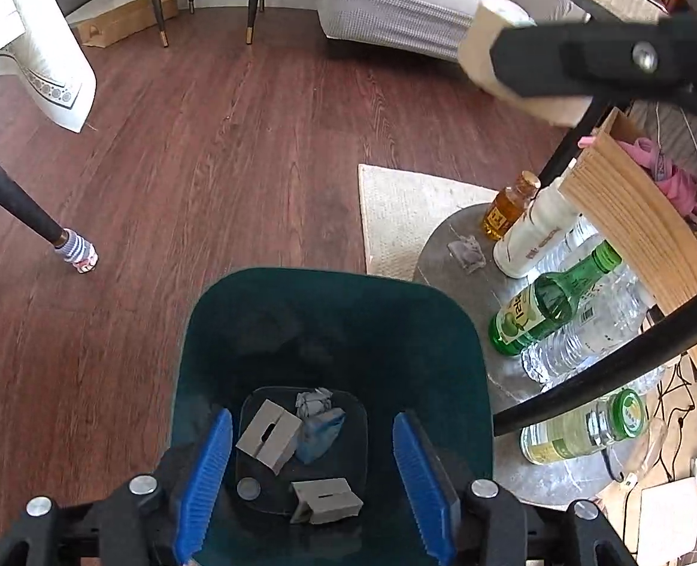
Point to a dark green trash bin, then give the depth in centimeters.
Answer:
(331, 308), 31.6 centimeters

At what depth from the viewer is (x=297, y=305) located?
312 millimetres

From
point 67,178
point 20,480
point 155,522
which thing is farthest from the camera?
point 67,178

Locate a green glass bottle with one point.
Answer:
[553, 298]

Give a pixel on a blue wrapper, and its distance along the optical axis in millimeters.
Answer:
(323,434), 448 millimeters

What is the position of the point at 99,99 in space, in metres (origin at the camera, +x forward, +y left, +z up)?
(0.773, 0.681, 0.549)

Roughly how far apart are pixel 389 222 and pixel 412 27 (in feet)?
2.128

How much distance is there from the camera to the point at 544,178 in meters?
0.472

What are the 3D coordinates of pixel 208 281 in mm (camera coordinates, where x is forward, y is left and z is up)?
(562, 224, 5)

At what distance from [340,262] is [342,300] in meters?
0.328

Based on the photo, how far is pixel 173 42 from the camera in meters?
0.986

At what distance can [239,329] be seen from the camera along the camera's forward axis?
31.5 cm

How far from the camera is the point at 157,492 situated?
2.50 inches

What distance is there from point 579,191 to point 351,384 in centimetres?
36.7

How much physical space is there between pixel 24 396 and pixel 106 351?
17.5cm

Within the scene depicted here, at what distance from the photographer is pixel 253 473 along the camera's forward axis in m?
0.420

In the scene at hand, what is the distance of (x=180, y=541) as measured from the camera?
0.056m

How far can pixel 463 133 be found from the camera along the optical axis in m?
0.926

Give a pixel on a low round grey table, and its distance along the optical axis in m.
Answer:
[445,236], 0.524 m

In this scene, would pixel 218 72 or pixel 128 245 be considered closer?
pixel 128 245

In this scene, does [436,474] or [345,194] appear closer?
[436,474]

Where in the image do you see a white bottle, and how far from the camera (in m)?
[532, 233], 0.439 m
